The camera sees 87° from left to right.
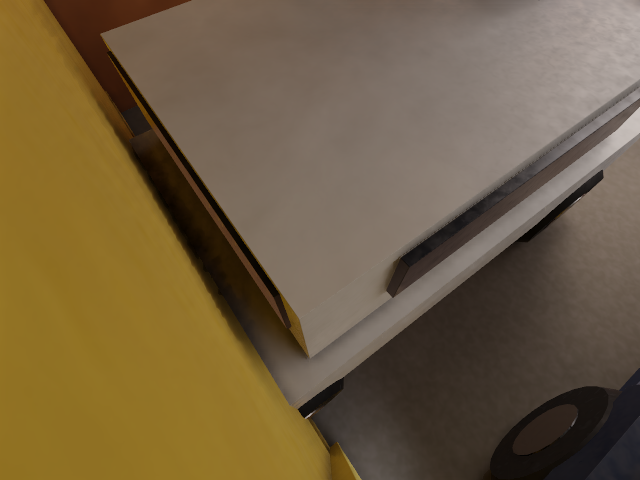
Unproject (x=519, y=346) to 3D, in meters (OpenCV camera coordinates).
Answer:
(1.140, 0.609, 1.930)

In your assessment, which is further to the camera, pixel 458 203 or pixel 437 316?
pixel 437 316

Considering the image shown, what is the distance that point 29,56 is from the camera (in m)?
0.430

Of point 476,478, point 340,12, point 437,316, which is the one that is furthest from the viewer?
point 437,316

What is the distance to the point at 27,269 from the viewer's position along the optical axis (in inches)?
5.28

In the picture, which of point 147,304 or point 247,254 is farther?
point 247,254

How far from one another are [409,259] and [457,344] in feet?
4.650

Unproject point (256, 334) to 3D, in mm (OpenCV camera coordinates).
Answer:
(-210, 313, 1118)

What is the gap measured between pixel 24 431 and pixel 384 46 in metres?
1.225

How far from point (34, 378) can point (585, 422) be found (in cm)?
170.8

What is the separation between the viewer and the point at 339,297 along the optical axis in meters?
0.730

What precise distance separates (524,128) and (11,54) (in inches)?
40.33

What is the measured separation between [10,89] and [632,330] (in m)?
2.742

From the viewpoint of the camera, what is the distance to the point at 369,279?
77.5 centimetres

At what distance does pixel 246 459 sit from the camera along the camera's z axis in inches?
10.19

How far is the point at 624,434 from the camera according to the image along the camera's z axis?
42.01 inches

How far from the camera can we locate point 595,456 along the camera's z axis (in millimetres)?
1072

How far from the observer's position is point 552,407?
1.573 m

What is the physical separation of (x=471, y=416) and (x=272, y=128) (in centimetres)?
175.5

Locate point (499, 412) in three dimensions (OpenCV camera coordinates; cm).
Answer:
(94.3, 90.6, 177.4)

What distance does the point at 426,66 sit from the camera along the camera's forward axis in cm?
102.5

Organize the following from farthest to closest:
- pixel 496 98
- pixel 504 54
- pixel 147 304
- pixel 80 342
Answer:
pixel 504 54 > pixel 496 98 > pixel 147 304 > pixel 80 342
